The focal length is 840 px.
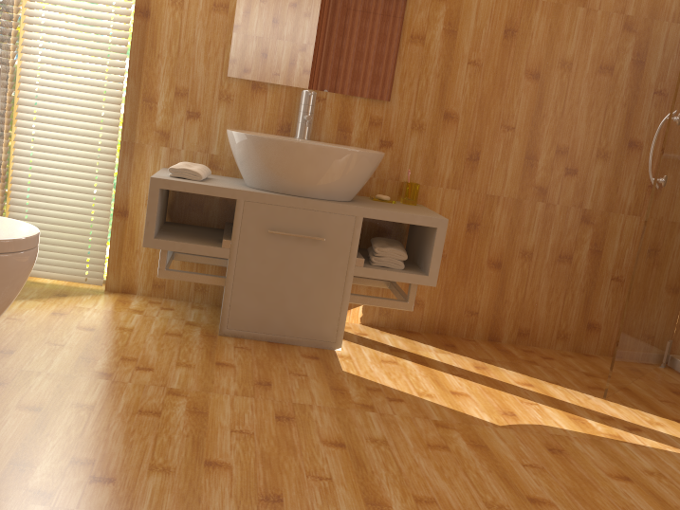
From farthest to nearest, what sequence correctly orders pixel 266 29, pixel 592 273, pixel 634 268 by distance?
pixel 592 273, pixel 266 29, pixel 634 268

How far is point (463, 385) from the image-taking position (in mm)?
3097

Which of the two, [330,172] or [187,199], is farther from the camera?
[187,199]

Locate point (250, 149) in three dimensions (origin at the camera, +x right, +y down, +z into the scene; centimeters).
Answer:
(-34, -40, 317)

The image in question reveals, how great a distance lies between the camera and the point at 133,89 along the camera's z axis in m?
3.51

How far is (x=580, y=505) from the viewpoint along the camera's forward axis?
2186 mm

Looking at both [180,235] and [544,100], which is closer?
[180,235]

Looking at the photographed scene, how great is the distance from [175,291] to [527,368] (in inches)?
60.6

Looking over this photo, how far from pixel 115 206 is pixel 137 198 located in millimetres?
104

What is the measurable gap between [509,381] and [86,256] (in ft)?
6.06

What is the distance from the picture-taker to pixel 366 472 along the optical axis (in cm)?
216

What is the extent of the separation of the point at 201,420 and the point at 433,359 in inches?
51.6

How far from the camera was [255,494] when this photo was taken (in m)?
1.93

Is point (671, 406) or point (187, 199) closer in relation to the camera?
point (671, 406)

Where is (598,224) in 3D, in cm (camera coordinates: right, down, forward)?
(115, -14, 384)

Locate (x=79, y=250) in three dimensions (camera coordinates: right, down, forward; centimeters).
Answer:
(-113, -2, 361)

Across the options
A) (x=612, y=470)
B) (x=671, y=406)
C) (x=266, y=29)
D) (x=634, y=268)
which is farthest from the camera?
(x=266, y=29)

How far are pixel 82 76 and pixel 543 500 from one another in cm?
247

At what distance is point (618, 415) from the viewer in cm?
304

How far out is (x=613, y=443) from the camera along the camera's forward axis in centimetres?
273

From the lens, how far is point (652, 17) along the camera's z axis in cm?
371

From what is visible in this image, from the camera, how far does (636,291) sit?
10.3 feet

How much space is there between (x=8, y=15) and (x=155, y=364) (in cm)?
153
